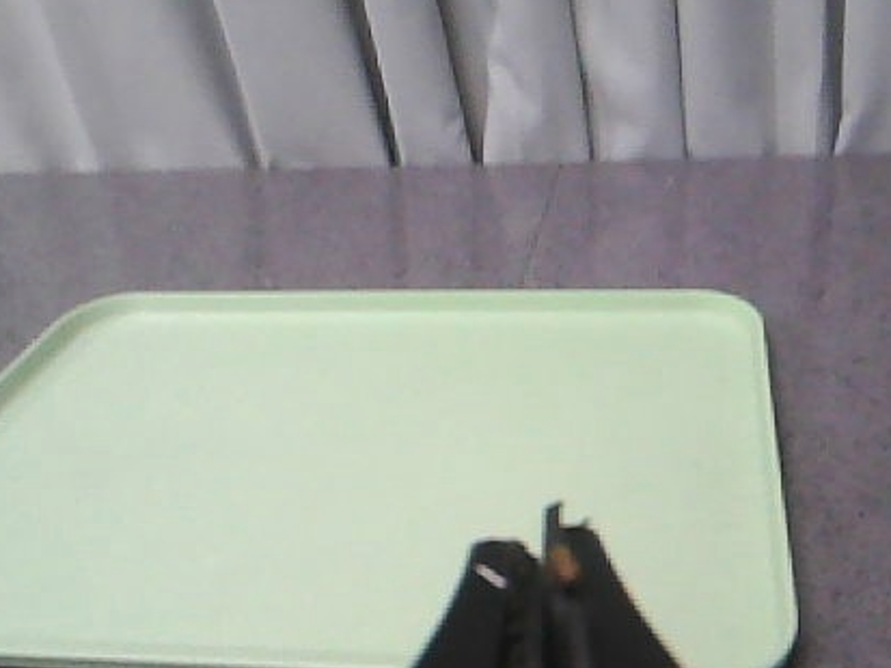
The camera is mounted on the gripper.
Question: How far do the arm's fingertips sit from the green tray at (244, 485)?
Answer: approx 0.356 m

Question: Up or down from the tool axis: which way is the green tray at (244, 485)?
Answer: down

